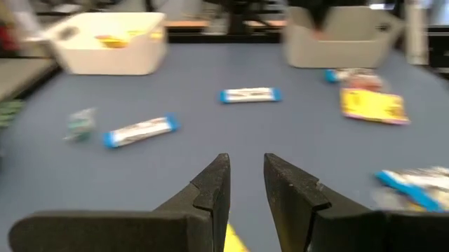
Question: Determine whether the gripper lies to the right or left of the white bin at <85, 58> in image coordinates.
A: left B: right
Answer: B

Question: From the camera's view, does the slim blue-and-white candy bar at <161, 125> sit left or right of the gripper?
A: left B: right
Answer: A

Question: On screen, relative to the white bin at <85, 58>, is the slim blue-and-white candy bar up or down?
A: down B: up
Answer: A

